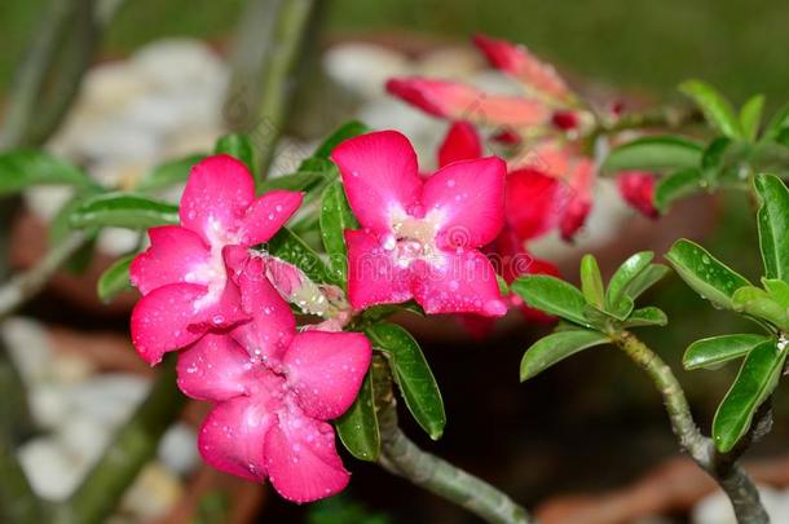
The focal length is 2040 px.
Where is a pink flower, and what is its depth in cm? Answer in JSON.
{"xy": [276, 395], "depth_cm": 52.2}
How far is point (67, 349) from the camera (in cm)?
122.1
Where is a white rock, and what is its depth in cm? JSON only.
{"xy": [364, 66], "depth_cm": 153.1}
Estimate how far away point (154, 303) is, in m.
0.52
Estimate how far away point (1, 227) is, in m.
1.02
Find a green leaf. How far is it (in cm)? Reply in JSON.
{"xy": [411, 375], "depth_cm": 53.1}
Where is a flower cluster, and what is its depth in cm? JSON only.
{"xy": [245, 337], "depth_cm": 51.5}
